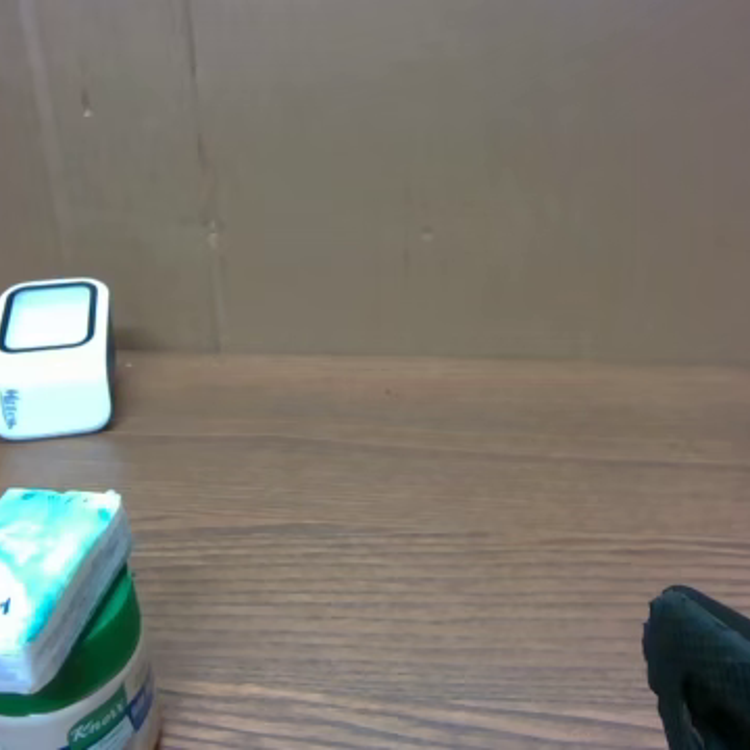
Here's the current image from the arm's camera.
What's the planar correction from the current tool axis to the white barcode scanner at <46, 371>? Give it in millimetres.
left: 205 mm, then down: 133 mm

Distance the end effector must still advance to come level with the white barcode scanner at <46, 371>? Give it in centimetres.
37.4 cm

